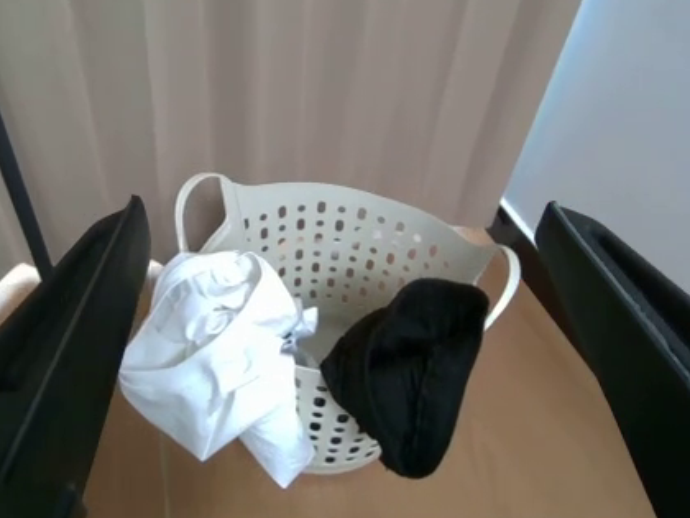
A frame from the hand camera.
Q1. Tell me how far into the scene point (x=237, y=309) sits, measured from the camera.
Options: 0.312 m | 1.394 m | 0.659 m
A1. 0.659 m

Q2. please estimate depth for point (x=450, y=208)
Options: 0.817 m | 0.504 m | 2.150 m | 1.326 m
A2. 1.326 m

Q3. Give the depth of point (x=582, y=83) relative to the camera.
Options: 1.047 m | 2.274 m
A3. 1.047 m

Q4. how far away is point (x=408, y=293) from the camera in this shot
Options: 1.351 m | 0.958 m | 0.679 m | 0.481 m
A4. 0.679 m

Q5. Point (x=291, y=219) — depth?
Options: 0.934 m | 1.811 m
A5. 0.934 m

